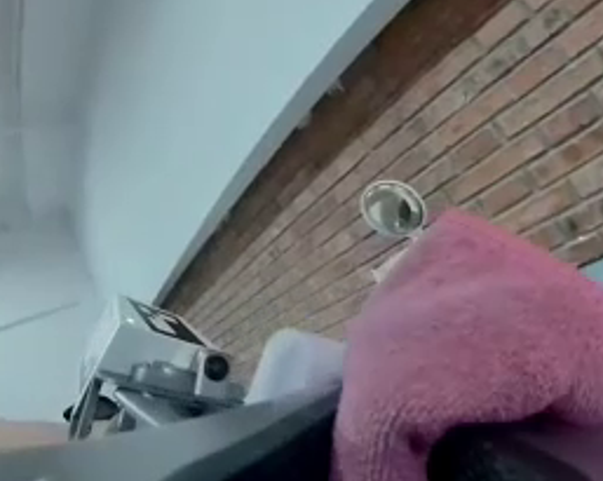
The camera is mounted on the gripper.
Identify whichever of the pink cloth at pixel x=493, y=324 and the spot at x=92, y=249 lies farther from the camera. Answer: the spot at x=92, y=249
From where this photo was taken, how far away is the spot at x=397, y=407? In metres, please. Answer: 0.076 metres, roughly.
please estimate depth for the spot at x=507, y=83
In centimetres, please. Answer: It's roughly 56.4 centimetres from the lens.
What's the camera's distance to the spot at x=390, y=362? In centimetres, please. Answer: It's 8.6 centimetres away.
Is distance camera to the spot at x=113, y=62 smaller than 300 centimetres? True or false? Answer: True
